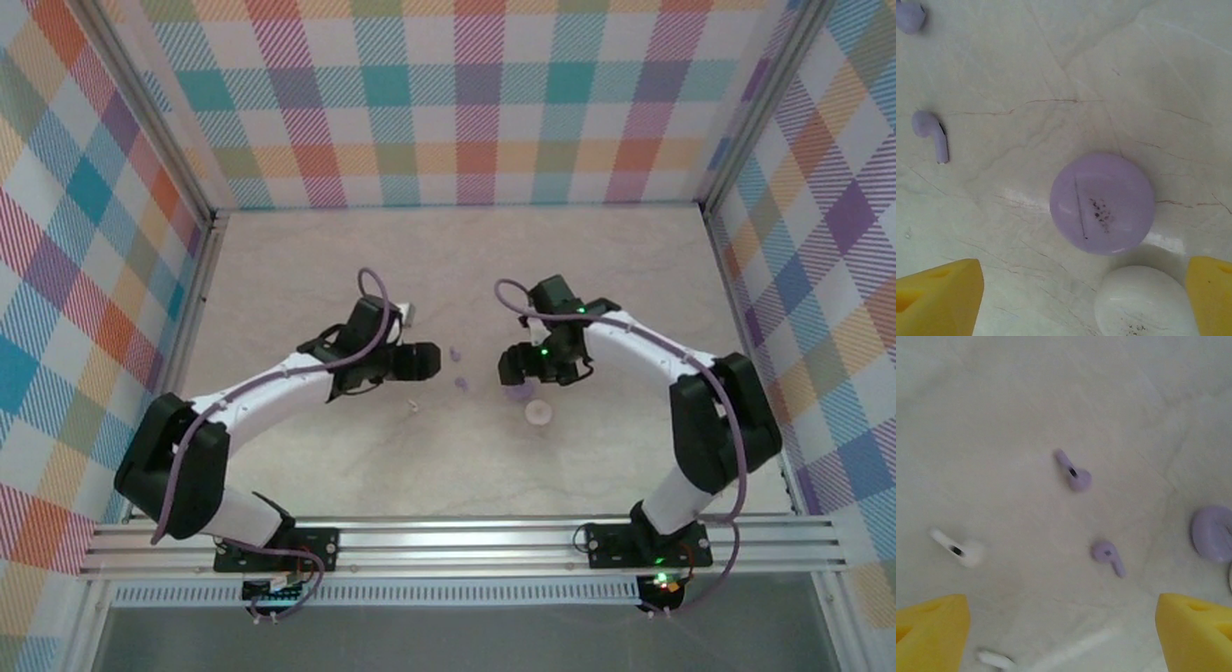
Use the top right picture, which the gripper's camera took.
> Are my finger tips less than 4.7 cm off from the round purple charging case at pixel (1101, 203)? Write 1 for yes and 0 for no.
1
